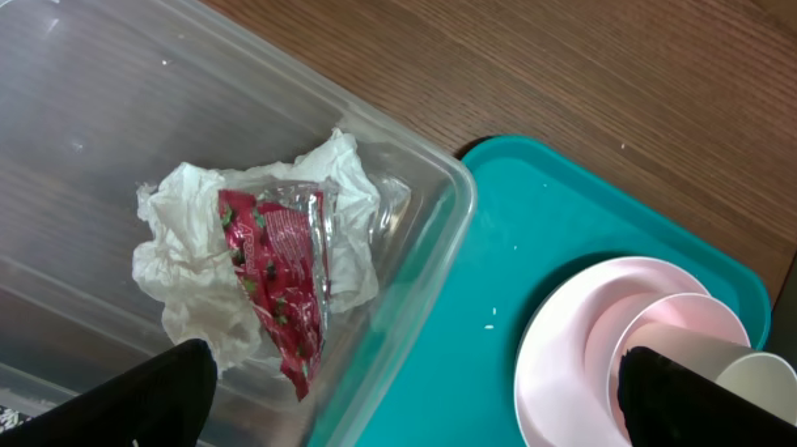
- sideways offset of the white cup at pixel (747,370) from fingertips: right 7.9 inches
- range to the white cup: 10.0 inches
